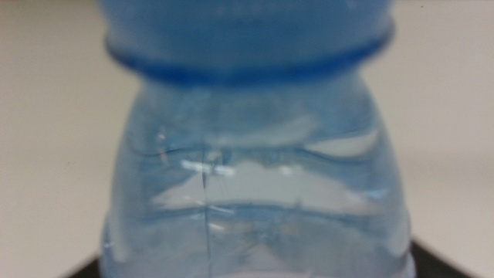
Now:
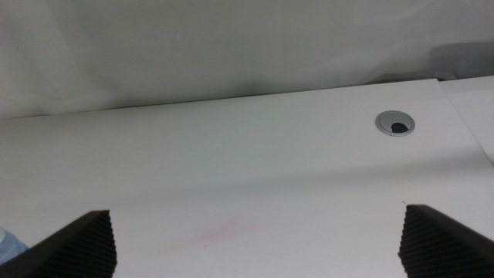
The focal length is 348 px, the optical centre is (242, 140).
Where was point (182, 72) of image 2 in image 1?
out of view
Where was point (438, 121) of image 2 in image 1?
out of view
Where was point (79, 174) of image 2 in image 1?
[17, 95]
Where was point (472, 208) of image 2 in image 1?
out of view
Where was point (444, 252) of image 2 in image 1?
on the gripper
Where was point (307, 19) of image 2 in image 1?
out of view
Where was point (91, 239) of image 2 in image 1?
on the gripper
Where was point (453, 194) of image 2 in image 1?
out of view
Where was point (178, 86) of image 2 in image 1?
out of view
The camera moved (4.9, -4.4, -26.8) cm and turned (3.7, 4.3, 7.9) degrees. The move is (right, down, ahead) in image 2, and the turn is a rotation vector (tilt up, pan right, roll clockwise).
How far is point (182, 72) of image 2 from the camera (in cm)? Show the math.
In image 1: out of view, so can't triangulate
Depth ≈ 58.5 cm
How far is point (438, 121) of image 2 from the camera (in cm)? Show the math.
In image 1: out of view, so can't triangulate
Depth ≈ 51.4 cm
